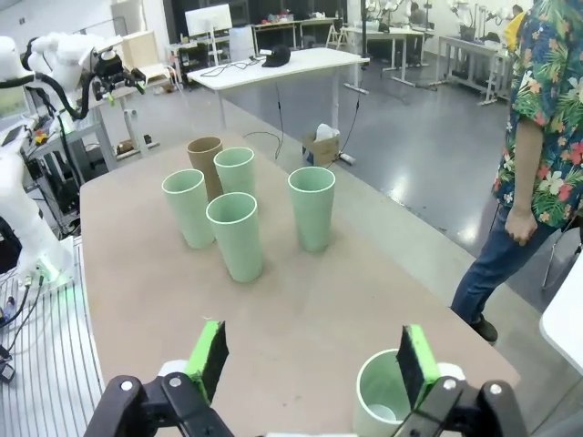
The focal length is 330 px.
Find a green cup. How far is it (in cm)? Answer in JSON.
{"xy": [316, 177], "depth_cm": 63.3}
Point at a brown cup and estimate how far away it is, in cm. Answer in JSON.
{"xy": [203, 149], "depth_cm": 80.1}
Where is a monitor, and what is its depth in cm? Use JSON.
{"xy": [203, 20], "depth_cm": 464.5}
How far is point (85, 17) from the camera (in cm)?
412.5
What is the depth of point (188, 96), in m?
4.573
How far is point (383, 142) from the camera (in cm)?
295.9
